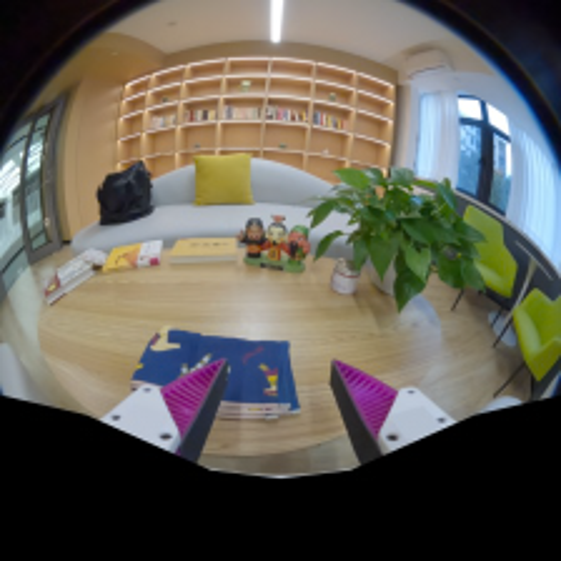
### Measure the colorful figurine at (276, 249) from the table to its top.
0.125 m.

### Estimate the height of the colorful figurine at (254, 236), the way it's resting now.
0.114 m.

